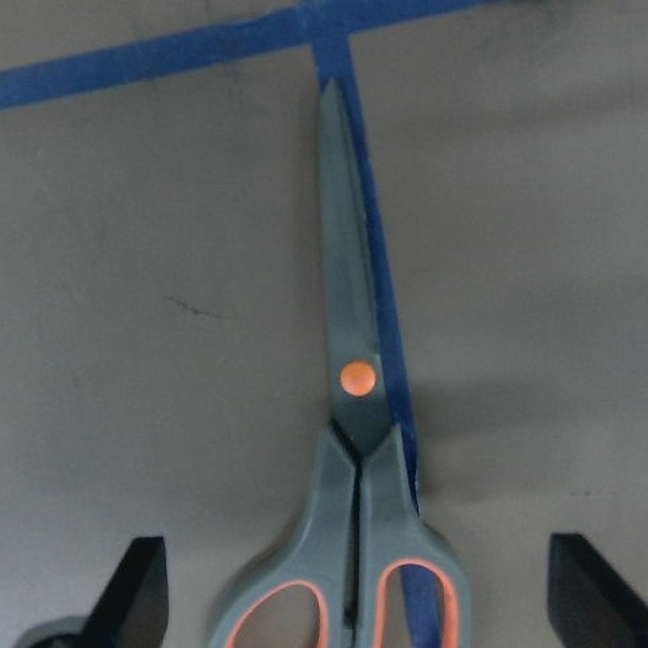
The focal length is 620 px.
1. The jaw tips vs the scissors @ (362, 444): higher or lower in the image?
lower
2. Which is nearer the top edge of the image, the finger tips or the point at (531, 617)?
the finger tips
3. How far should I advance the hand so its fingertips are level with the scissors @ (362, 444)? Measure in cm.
about 2.6 cm
